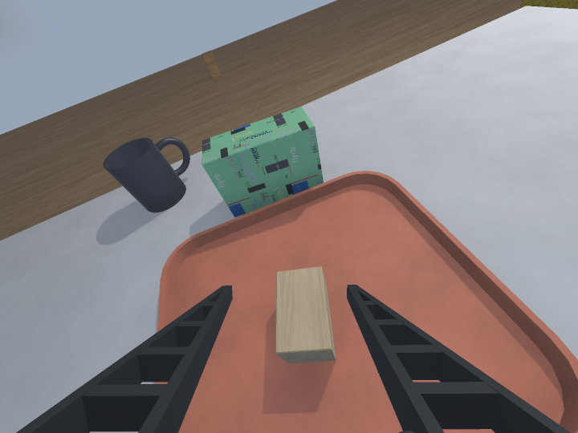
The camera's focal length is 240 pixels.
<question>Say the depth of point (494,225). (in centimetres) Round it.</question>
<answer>23</answer>
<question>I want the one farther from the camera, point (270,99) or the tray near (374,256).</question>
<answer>point (270,99)</answer>
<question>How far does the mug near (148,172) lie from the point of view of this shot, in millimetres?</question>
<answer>315</answer>
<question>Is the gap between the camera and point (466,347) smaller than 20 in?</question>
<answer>Yes.</answer>
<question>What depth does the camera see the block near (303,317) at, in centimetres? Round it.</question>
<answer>17</answer>
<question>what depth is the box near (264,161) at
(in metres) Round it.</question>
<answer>0.26</answer>
